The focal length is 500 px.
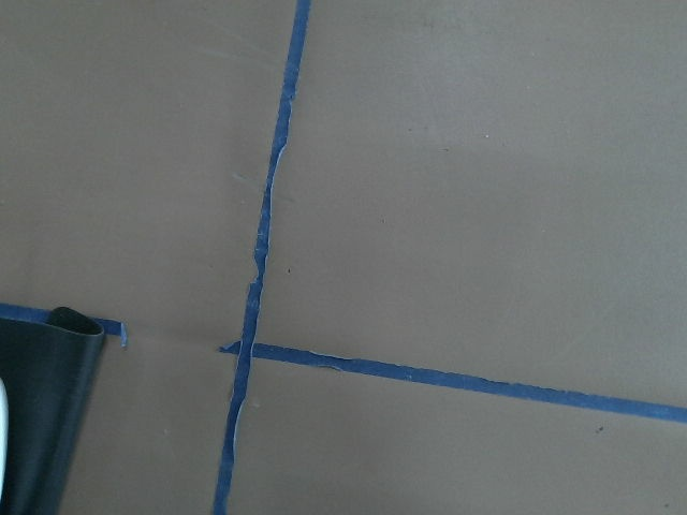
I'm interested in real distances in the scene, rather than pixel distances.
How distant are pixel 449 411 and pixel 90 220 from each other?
0.932 feet

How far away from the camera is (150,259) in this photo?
0.350m

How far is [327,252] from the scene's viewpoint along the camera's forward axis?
0.345 meters

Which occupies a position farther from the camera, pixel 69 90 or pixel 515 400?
pixel 69 90

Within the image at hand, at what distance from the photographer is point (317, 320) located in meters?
0.343

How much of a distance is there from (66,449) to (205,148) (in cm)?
22.6

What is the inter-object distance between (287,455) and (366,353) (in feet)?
0.289

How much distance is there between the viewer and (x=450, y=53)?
35.0 cm

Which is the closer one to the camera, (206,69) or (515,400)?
(515,400)

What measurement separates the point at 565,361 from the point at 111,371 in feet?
1.024

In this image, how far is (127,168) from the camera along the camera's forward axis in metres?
0.355

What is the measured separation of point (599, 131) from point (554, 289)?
0.373 feet

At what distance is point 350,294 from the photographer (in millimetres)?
343

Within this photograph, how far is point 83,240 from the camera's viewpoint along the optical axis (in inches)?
13.90

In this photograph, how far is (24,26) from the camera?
1.196ft

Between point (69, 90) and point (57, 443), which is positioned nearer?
point (57, 443)

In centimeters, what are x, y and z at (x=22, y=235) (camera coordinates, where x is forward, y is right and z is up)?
(35.5, -23.2, 1.5)

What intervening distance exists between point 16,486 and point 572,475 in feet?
1.224

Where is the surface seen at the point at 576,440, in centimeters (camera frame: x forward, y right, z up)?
(33.2, 15.5, -12.4)

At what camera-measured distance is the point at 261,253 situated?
0.347 metres

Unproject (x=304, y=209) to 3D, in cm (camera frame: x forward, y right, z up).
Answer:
(34.8, -2.8, 3.2)
